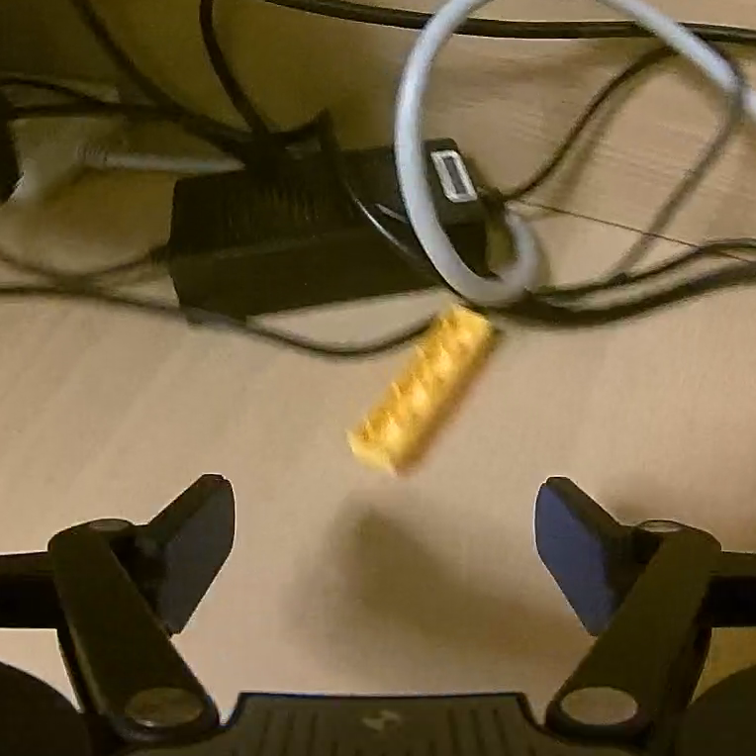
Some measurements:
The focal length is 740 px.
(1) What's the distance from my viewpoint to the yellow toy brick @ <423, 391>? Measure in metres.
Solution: 0.232 metres
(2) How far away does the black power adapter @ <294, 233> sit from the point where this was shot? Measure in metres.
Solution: 0.256 metres
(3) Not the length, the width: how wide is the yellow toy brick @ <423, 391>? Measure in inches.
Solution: 0.8 inches
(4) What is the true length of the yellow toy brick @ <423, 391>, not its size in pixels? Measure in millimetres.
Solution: 63 millimetres
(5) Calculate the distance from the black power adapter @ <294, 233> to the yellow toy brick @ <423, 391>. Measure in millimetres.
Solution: 72 millimetres
